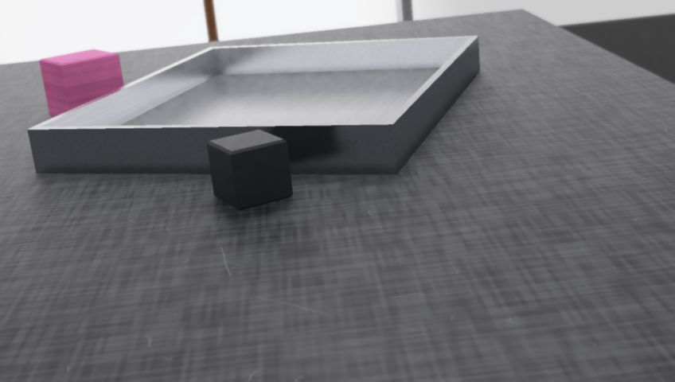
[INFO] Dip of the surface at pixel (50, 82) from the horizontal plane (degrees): 90
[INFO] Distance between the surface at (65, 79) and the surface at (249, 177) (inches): 8.3
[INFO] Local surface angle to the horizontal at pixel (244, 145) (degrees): 2
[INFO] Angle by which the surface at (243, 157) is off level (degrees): 90
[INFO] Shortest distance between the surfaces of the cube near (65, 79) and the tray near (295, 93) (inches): 0.7
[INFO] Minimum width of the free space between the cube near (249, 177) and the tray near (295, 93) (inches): 0.5
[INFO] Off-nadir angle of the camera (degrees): 72
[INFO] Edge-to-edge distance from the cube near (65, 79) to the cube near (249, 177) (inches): 7.3
